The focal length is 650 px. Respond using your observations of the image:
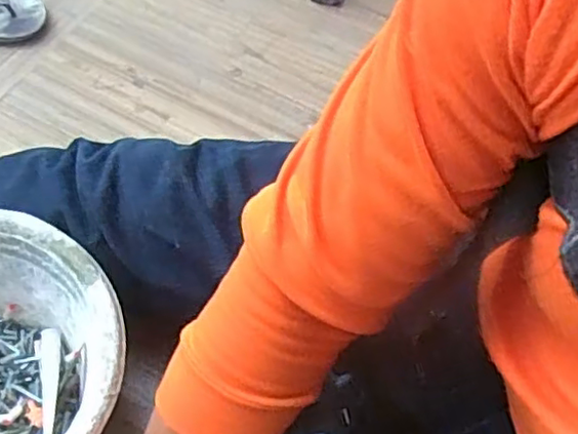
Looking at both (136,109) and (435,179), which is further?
(136,109)

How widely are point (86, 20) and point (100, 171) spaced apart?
38.9 cm

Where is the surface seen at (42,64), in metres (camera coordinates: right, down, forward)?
(-0.299, -0.186, 0.774)

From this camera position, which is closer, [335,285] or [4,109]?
[335,285]

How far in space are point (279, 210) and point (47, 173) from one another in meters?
0.265

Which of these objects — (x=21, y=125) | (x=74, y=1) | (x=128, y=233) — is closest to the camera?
(x=128, y=233)

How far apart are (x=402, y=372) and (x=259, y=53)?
1.613 feet

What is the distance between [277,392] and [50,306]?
253 mm

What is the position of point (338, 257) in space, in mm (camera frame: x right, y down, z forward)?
(25, 21, 347)

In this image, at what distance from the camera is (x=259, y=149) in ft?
1.778

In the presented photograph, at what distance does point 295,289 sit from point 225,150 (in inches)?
7.89

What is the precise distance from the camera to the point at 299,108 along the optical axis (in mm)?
798

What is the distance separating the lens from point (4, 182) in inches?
21.87

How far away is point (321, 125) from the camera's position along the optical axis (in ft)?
1.183

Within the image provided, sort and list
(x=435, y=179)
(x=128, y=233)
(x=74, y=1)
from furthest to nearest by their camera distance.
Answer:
1. (x=74, y=1)
2. (x=128, y=233)
3. (x=435, y=179)

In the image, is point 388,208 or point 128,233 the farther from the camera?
point 128,233

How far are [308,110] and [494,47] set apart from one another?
0.544 meters

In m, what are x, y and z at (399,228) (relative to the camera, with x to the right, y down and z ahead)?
(0.053, 0.006, 0.328)

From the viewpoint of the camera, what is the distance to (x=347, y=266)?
0.346 metres

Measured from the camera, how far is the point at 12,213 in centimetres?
50.7

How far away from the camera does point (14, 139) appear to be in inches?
28.05

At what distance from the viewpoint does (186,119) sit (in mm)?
766

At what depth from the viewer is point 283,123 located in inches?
31.13
